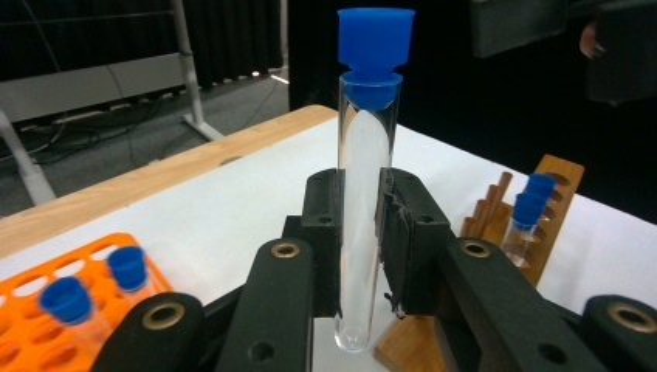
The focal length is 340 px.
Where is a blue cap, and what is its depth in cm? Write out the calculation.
Location: (64, 299)
Endpoints: (50, 284), (85, 319)
Span in pixels = sqrt((85 - 50)**2 + (319 - 284)**2) = 49 px
Real span ~ 2.2 cm
Distance from the camera = focal length * real span / span in pixels = 340 * 2.2 / 49 = 15.3 cm
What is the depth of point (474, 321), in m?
0.058
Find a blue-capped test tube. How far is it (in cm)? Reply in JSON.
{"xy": [375, 27], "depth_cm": 6.1}
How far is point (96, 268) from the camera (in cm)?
23.6
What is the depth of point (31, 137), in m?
1.604
